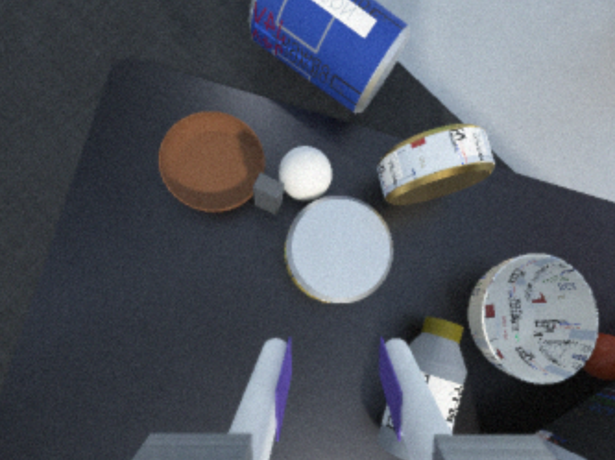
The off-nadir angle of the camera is 13 degrees.
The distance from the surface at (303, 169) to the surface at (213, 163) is 8.3 cm.
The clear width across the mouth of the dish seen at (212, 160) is 7.9 cm.
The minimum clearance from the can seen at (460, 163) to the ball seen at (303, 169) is 3.7 cm.
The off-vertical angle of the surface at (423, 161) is 54 degrees.
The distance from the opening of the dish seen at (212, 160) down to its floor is 1.5 cm.
